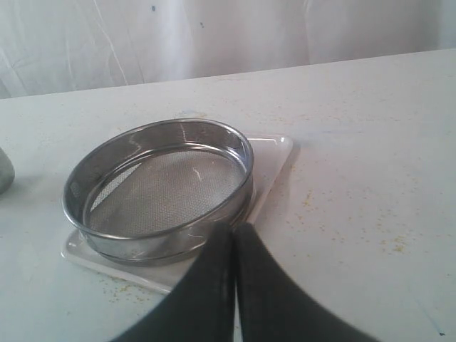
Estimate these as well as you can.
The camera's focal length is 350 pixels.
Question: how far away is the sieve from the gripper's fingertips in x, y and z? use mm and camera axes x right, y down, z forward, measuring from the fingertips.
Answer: [-99, 16, 304]

